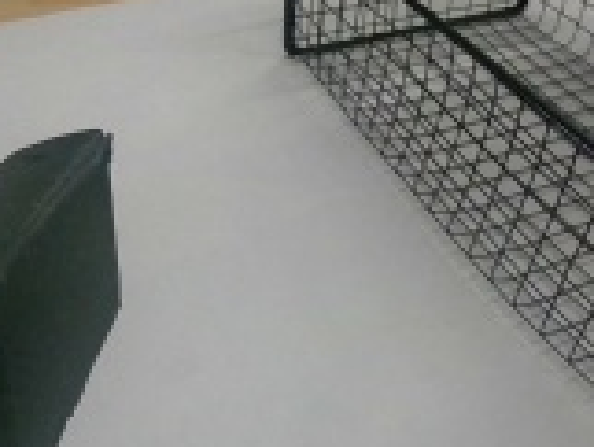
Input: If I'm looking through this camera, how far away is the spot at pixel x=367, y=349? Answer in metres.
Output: 0.259 metres
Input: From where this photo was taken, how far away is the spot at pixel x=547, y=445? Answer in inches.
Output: 9.2 inches
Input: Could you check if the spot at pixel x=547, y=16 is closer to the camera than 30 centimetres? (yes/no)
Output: no
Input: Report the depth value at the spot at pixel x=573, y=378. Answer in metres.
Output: 0.253 metres
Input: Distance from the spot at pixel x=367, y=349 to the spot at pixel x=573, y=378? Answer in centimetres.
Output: 6.6 centimetres
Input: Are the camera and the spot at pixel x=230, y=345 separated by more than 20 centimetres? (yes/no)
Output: yes
